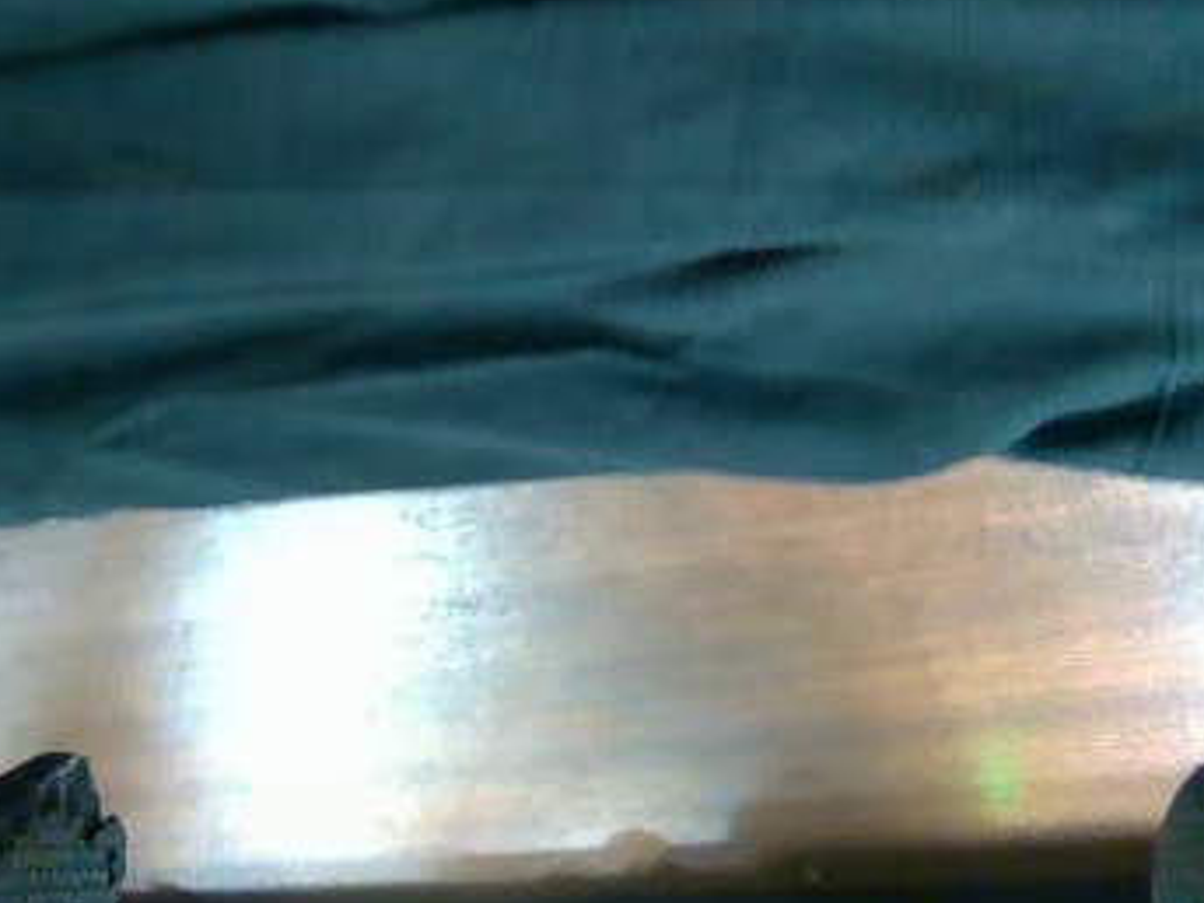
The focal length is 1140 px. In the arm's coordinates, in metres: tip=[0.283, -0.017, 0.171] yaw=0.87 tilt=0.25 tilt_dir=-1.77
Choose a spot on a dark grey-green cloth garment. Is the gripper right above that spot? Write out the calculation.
Dark grey-green cloth garment: pixel (820, 127)
Going straight down, the gripper lands at: (818, 164)
Offset right in the image: about -0.001 m
Offset up in the image: about 0.007 m
Image right, in the arm's axes = (cos(yaw), sin(yaw)) = (cos(0.87), sin(0.87)) = (0.645, 0.764)
Image up, in the arm's axes = (-sin(yaw), cos(yaw)) = (-0.764, 0.645)
Move = offset right * image right + offset up * image up = -0.001 * (0.645, 0.764) + 0.007 * (-0.764, 0.645) = (-0.006, 0.004) m
Goal = tip + move = (0.283, -0.017) + (-0.006, 0.004) = (0.277, -0.013) m
Length of the move = sqrt((-0.006)^2 + 0.004^2) = 0.007 m
Lined up (within 0.02 m)? 0.007 < 0.02, so yes
